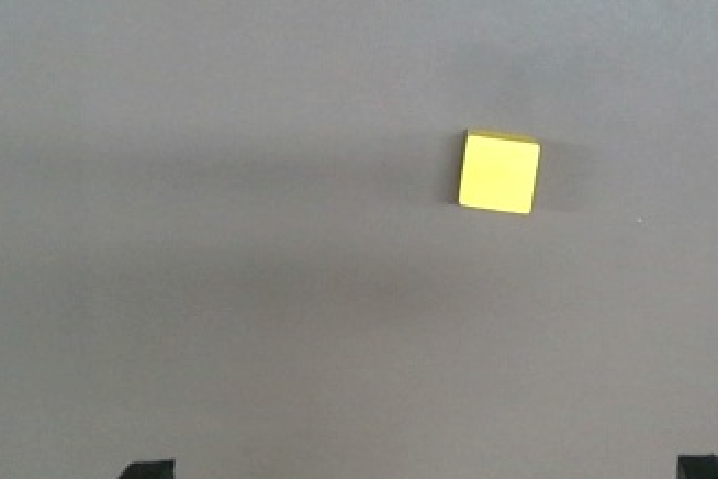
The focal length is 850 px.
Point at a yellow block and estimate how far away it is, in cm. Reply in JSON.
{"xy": [501, 161], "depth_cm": 58.1}
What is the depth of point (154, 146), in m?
0.625
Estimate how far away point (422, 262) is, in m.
0.637
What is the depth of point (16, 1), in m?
0.609
